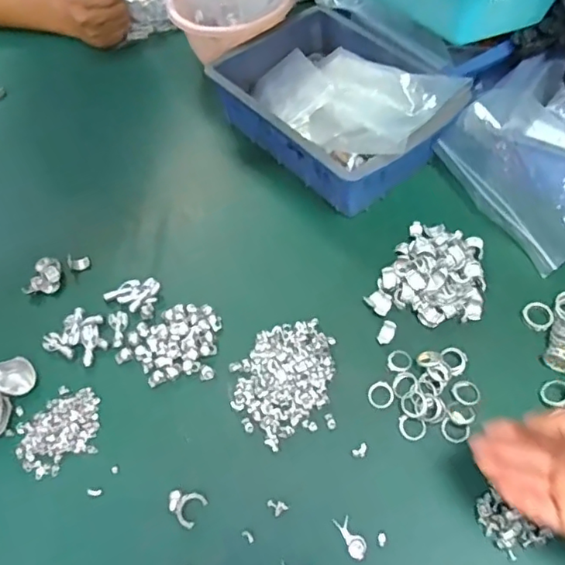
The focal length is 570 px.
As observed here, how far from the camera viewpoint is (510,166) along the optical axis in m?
0.516

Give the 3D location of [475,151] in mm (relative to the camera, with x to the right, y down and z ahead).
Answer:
(193, -131, 554)

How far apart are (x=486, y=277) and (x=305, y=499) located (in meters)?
0.248

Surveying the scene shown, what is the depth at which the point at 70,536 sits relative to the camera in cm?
44.4

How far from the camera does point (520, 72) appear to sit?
0.574m

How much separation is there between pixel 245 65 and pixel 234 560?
0.531 metres

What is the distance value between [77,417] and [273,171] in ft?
1.023

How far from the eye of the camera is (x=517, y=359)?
1.558 feet

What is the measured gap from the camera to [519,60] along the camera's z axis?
57.8 cm

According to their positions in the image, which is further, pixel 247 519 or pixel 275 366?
pixel 275 366

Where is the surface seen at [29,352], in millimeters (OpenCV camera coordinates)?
(-223, 61, 523)

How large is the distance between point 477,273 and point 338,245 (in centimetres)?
13.5

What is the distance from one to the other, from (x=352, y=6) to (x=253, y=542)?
1.863ft

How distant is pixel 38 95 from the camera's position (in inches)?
27.84

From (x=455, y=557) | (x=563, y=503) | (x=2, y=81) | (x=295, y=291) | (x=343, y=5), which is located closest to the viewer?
(x=563, y=503)

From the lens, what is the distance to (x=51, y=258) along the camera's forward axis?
0.575m

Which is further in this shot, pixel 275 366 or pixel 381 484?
pixel 275 366

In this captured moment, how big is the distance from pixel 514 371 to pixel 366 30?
0.416 meters

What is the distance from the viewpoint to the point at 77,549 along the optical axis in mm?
438

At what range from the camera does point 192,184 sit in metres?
0.615

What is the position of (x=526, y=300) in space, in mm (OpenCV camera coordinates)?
(219, 16, 501)

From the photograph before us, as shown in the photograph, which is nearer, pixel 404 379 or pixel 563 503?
pixel 563 503

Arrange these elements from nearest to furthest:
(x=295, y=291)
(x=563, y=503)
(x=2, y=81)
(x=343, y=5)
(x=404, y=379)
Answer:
1. (x=563, y=503)
2. (x=404, y=379)
3. (x=295, y=291)
4. (x=343, y=5)
5. (x=2, y=81)
